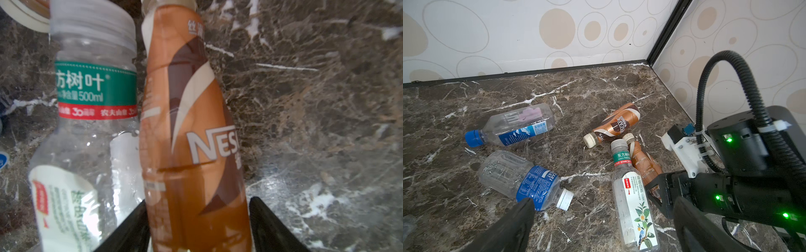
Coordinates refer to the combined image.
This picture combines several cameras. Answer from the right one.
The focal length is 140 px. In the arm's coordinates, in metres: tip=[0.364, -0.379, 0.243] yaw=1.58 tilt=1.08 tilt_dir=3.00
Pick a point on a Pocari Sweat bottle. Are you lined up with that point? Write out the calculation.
Pocari Sweat bottle: pixel (525, 181)
Going straight down, the gripper lands at: (570, 221)
Error right in the picture: about -0.086 m
Error up in the picture: about 0.051 m
Picture right, in the arm's axes = (cos(yaw), sin(yaw)) = (cos(1.58), sin(1.58)) = (-0.009, 1.000)
Picture up, in the arm's axes = (-sin(yaw), cos(yaw)) = (-1.000, -0.009)
Move = error right * picture right + error up * picture up = -0.086 * (-0.009, 1.000) + 0.051 * (-1.000, -0.009) = (-0.050, -0.086) m
New position = tip + move = (0.364, -0.379) + (-0.050, -0.086) = (0.314, -0.465) m
Distance to move = sqrt((-0.050)^2 + (-0.086)^2) = 0.099 m
Lined up (within 0.02 m)? 0.099 >= 0.02, so no
